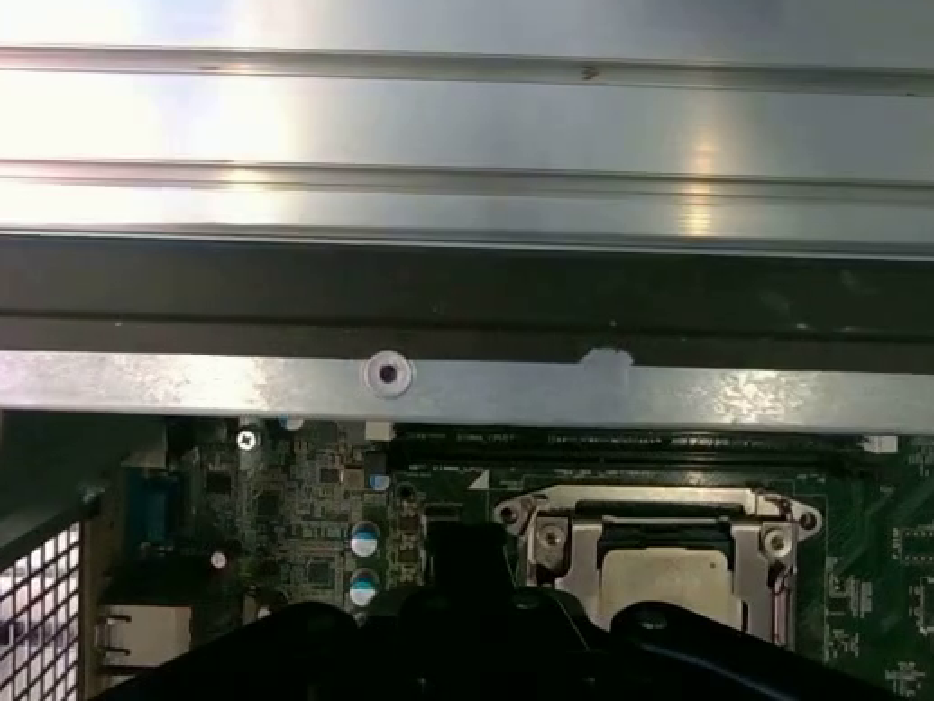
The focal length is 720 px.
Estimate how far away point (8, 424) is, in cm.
7.9
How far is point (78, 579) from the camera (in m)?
0.18
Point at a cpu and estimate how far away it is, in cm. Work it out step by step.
Pixel: (673, 582)
Edges: (599, 586), (731, 586)
Apparent span = 731 − 599 = 132 px
Real span ≈ 4.0 cm
Depth = focal length × real span ÷ apparent span = 720 × 4.0 ÷ 132 = 21.8 cm
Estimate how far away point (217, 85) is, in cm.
25.2
